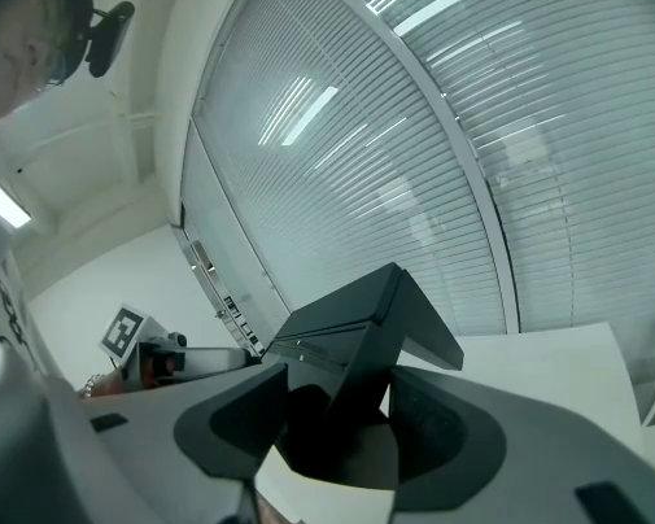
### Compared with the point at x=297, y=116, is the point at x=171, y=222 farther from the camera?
Yes.

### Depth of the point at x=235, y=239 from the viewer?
1291 mm.

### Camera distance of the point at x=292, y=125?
623 mm.

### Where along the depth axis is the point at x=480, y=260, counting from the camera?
423 mm.

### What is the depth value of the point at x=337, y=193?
637 mm.

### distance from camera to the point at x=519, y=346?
334 mm.

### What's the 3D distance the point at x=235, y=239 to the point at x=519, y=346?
1512 mm.

